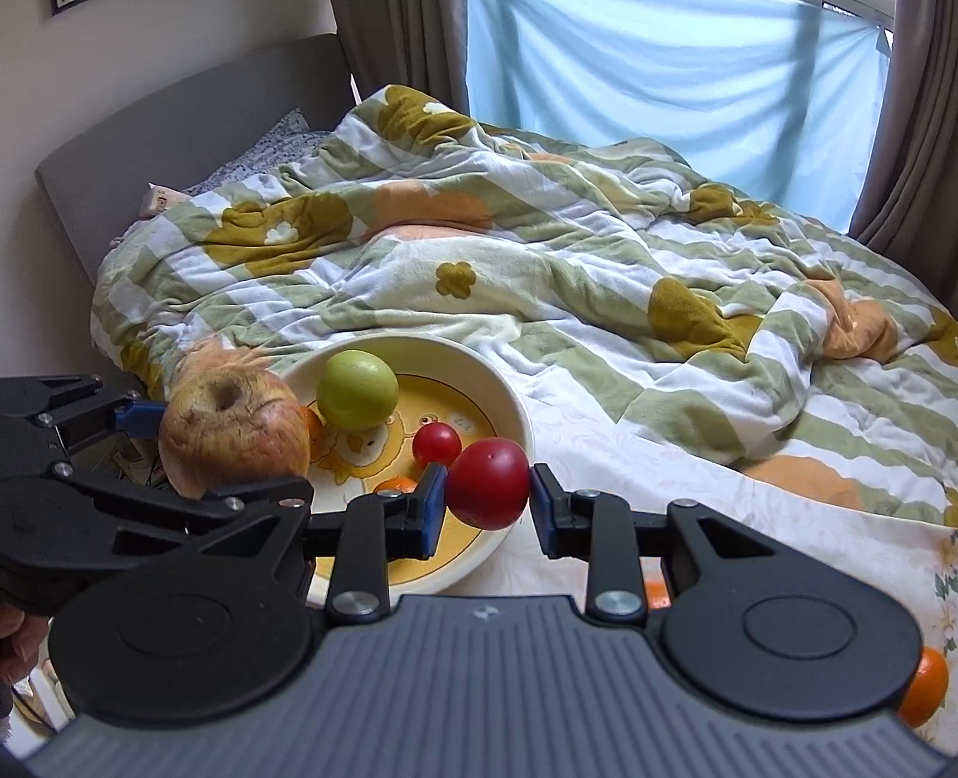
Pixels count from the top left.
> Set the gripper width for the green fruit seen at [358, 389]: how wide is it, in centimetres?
5.4 cm
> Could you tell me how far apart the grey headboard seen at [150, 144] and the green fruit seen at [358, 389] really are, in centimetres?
106.2 cm
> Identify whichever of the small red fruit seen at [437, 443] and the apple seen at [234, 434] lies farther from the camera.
the small red fruit
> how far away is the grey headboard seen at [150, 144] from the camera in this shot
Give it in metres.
0.767 m
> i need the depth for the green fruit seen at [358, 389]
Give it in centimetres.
27.0 cm
